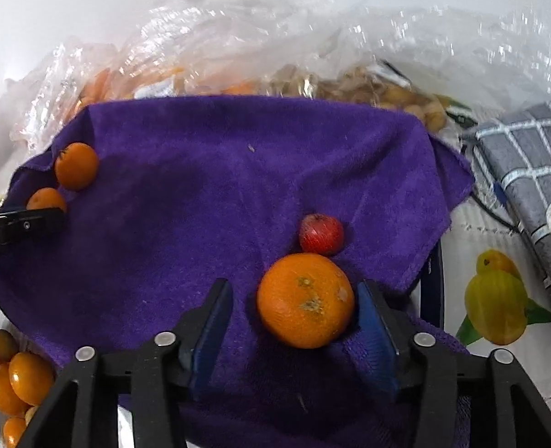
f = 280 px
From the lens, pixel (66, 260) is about 16.1 cm away.
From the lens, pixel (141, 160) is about 21.4 cm away.
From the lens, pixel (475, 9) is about 15.0 cm away.
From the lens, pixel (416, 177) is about 14.2 cm away.
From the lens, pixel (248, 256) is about 14.9 cm away.
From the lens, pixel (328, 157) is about 17.4 cm away.
